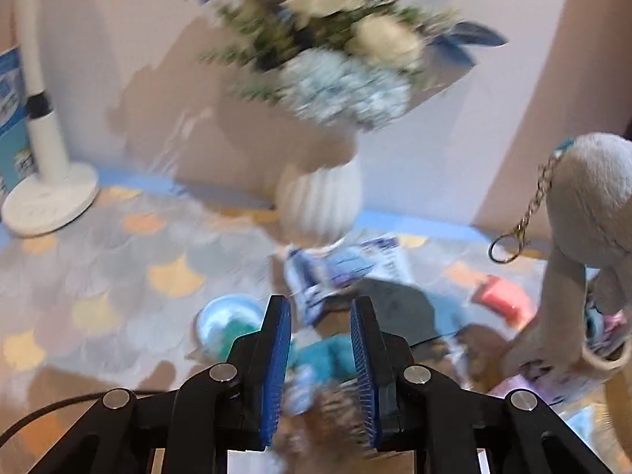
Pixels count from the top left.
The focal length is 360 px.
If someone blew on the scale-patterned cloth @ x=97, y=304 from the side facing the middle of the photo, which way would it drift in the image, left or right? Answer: left
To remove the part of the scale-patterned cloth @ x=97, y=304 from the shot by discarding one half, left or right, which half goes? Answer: left
